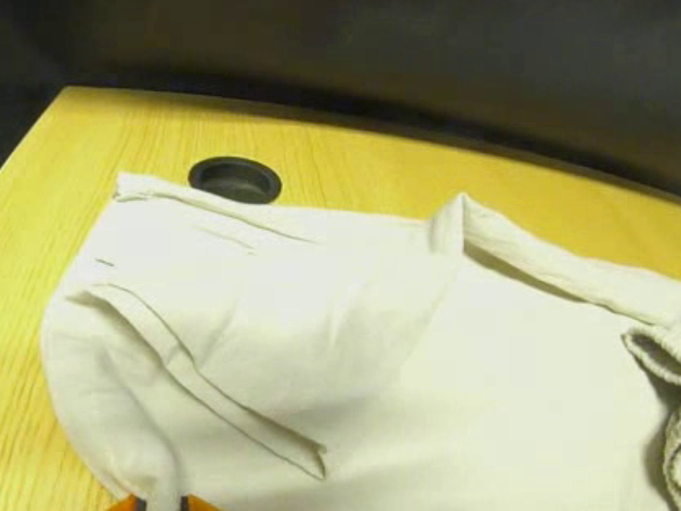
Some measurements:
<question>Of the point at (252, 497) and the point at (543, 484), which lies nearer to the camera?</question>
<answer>The point at (252, 497).</answer>
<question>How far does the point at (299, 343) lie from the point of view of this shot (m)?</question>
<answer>Around 0.20m.</answer>
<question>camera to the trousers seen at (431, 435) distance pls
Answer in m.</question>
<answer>Around 0.18m.</answer>
